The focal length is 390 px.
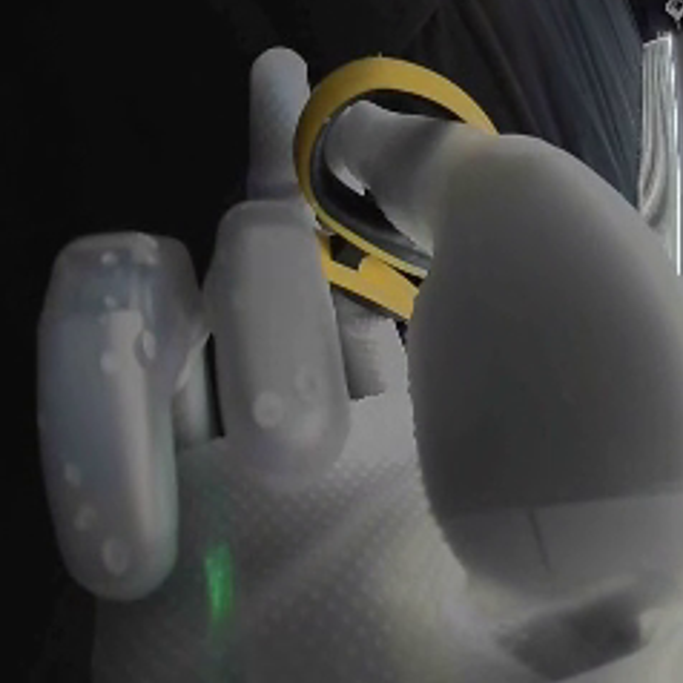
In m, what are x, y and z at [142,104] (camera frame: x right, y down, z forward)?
(-0.242, -0.200, 0.388)

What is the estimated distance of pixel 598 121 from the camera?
113.7 cm

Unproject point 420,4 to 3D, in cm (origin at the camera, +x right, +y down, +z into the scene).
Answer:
(13.7, -51.6, 60.8)

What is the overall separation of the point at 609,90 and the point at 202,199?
66.19 inches

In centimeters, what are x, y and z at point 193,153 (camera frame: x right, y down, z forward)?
(-18.4, -16.9, 43.1)

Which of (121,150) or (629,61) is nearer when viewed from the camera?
(121,150)

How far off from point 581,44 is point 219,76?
4.465 ft

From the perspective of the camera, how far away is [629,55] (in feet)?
4.799

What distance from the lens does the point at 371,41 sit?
0.554 meters

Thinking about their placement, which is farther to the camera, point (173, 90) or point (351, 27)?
point (351, 27)

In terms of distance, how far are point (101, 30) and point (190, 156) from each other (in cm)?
16.4

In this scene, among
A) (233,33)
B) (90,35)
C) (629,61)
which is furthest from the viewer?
(629,61)

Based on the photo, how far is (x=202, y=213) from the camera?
0.446 metres

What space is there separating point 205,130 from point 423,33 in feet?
1.507

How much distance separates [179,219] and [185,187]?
0.031m

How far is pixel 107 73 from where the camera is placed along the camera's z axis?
0.359 metres

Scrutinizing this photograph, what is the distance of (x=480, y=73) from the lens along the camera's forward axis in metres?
0.725

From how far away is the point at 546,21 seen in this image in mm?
901

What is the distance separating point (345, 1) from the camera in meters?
0.516

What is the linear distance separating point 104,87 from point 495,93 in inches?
30.93

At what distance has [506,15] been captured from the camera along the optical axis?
77.0 cm

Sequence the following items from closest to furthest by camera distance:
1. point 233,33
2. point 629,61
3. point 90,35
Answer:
point 90,35, point 233,33, point 629,61
